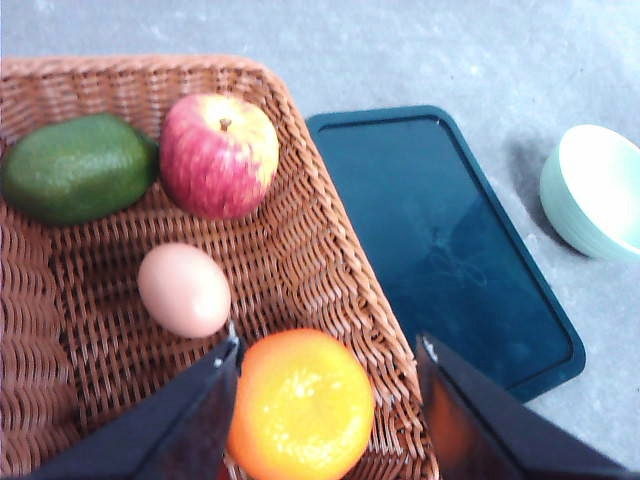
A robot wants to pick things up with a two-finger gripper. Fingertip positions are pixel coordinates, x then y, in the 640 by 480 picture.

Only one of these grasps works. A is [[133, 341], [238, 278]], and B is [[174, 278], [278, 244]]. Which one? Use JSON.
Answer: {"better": "A", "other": "finger_hits_object"}

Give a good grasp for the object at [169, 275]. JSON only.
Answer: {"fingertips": [[123, 319], [235, 283]]}

